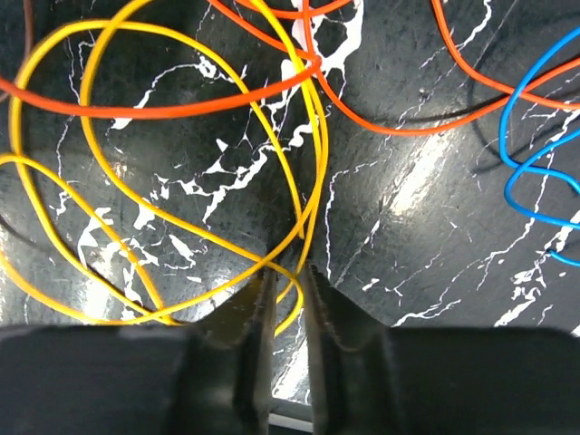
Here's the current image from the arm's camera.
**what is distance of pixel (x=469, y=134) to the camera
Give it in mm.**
127 millimetres.

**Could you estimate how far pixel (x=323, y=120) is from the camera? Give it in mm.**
121 millimetres.

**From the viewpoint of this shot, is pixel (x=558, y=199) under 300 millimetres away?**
Yes.

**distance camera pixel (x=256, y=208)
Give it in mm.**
139 millimetres.

